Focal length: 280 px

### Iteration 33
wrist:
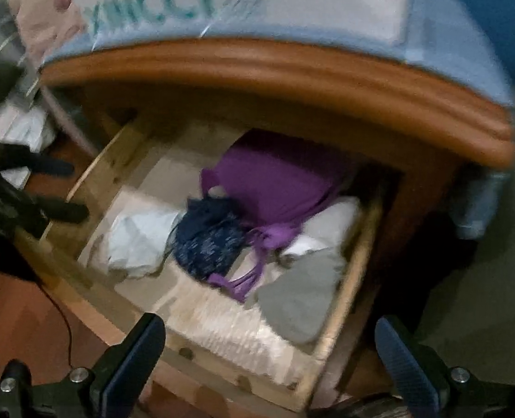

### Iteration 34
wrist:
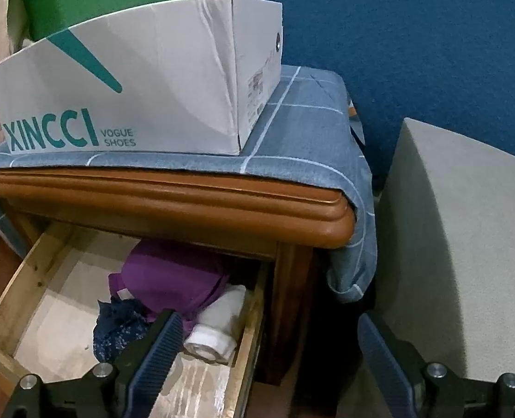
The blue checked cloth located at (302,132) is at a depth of two hundred thirty millimetres.
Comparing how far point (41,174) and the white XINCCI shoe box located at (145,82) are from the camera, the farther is point (41,174).
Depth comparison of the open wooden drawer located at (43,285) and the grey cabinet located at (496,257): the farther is the open wooden drawer.
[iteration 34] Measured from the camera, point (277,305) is two hundred eighty-four millimetres away.
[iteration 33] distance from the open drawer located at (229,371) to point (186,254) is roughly one hundred thirty-two millimetres
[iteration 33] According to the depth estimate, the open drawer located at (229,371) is two hundred four millimetres from the camera.
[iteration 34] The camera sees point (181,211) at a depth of one hundred seventy-nine millimetres.
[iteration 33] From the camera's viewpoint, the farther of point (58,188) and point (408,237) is point (58,188).
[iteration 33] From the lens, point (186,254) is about two hundred ninety-two millimetres away.
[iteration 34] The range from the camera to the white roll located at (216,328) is two hundred eighty-two millimetres.
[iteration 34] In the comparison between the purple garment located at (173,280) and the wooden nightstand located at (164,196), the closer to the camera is the wooden nightstand.
